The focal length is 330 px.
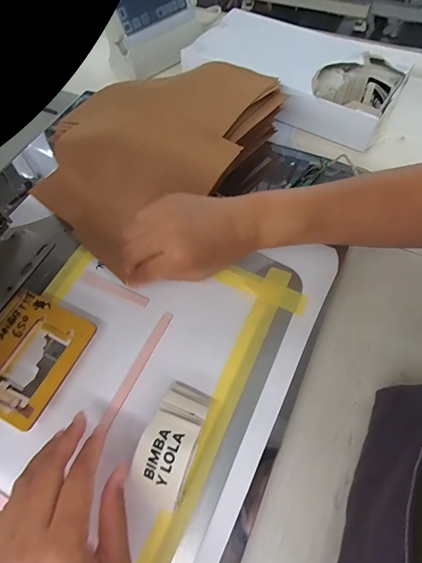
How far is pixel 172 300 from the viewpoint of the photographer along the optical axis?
0.352m

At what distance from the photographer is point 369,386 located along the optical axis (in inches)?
12.71

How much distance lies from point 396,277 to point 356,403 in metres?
0.147

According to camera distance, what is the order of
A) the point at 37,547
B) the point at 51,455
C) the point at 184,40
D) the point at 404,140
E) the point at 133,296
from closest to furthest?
the point at 37,547 → the point at 51,455 → the point at 133,296 → the point at 404,140 → the point at 184,40

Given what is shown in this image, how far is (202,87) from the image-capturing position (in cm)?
43.9

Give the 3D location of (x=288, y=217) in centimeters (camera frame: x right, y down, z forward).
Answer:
(7.2, -6.0, 31.2)

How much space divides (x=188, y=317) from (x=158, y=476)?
0.144 metres

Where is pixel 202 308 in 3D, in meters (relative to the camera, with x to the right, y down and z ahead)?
(-0.009, 0.028, 0.345)

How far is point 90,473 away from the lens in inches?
8.69

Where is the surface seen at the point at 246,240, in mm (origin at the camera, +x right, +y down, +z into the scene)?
(33, -38, 312)

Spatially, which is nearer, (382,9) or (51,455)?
(51,455)

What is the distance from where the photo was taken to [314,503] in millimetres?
284

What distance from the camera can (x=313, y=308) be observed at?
1.124ft

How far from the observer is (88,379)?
32.0cm

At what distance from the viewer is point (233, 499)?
277mm

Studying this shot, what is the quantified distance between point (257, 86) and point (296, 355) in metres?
0.344

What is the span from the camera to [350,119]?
0.437 m

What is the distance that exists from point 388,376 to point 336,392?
0.177 ft

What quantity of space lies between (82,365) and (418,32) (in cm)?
280.1

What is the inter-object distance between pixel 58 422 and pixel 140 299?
0.135 meters

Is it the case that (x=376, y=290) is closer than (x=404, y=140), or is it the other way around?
(x=376, y=290)

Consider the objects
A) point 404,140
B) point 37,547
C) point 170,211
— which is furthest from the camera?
point 404,140

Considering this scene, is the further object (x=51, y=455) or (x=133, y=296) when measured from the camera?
(x=133, y=296)
